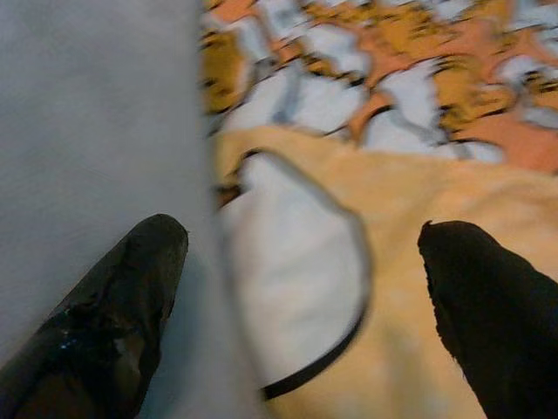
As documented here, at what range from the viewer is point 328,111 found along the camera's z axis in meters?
0.34

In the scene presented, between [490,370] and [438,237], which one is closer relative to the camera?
[490,370]

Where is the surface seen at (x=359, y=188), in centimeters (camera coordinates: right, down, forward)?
(5.5, -1.3, 24.7)

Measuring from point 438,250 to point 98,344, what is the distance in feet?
0.26

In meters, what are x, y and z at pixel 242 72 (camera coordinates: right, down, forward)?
(-0.036, -0.131, 0.342)

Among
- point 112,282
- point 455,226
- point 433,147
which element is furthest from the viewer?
point 433,147

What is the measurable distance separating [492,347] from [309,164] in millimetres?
181

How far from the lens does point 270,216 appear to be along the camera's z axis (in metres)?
0.21

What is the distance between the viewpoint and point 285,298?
18.4 centimetres

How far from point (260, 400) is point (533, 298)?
0.415ft

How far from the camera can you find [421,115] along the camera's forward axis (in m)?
0.36

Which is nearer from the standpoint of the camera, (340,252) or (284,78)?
(340,252)

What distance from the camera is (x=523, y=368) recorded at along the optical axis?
62 mm

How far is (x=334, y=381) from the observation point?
16.7cm

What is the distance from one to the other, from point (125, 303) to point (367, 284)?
163 millimetres

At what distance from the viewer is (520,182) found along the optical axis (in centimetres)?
27.2

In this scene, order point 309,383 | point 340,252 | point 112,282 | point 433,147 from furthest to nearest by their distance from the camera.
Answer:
point 433,147 > point 340,252 > point 309,383 > point 112,282

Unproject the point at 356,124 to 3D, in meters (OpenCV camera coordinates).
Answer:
(0.071, -0.078, 0.332)

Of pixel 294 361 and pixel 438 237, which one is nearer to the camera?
pixel 438 237

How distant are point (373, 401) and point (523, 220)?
18.0 centimetres

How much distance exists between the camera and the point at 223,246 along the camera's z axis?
18.8 cm

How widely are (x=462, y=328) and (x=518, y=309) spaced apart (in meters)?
0.02

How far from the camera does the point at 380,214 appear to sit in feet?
0.79
